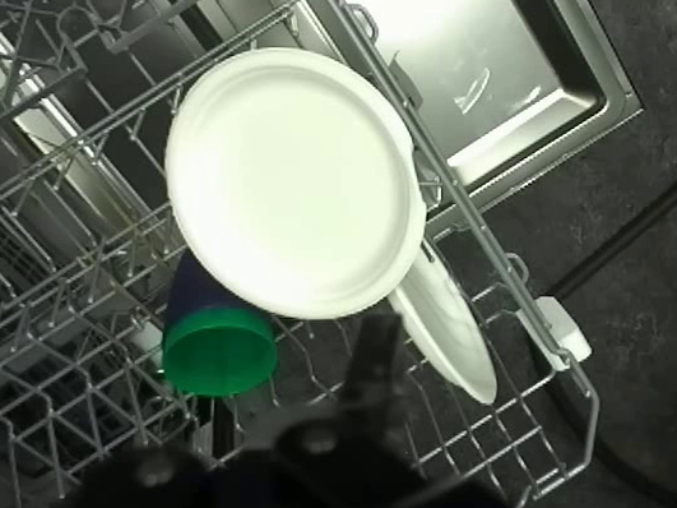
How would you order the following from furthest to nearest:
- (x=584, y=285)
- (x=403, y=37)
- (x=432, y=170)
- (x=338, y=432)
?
(x=584, y=285), (x=403, y=37), (x=432, y=170), (x=338, y=432)

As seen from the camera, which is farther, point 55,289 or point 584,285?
point 584,285

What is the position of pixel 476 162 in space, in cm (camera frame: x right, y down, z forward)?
(16.3, -10.8, 109.2)

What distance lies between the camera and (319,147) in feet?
1.959

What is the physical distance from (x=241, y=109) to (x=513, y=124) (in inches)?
22.57

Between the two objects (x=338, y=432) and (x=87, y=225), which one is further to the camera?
(x=87, y=225)

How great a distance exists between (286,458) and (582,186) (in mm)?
1337

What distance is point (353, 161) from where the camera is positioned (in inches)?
23.24

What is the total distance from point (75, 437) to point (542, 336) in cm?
39.3

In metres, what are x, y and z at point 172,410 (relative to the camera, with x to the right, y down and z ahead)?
(-0.132, 0.127, 0.791)

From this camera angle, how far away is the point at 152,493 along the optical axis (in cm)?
10.7

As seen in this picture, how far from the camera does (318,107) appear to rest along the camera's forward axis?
585mm

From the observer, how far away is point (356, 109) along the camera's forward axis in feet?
1.877

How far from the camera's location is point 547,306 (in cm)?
67.1

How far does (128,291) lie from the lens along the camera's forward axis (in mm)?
725

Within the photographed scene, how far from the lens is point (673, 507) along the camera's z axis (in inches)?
63.31

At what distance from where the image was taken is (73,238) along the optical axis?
2.413 ft

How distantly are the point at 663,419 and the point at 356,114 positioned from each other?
3.943 feet

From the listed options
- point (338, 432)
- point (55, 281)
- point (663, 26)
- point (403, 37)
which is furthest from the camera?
point (663, 26)

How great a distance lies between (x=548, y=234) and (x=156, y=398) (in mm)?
787

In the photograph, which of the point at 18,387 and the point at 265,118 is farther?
the point at 18,387

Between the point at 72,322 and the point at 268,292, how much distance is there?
0.583 feet

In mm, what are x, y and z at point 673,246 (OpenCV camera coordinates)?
(536, -11, 1442)
